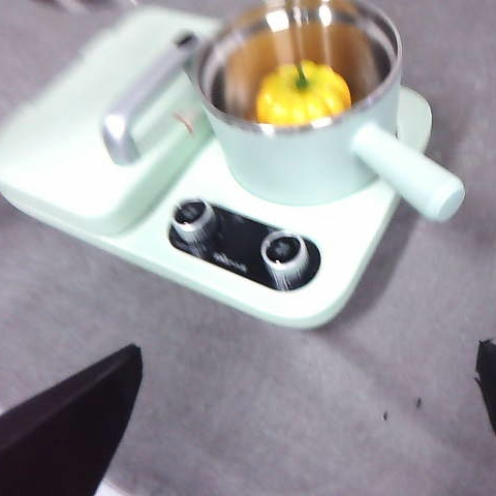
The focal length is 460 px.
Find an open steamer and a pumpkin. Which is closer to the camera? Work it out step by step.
Open steamer: pixel (301, 155), depth ≈ 33.3 cm
Pumpkin: pixel (301, 93), depth ≈ 36.9 cm
Comparison: 33.3 < 36.9
Closer to the camera: open steamer
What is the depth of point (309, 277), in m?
0.34
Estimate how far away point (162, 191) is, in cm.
40.5
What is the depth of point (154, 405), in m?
0.36
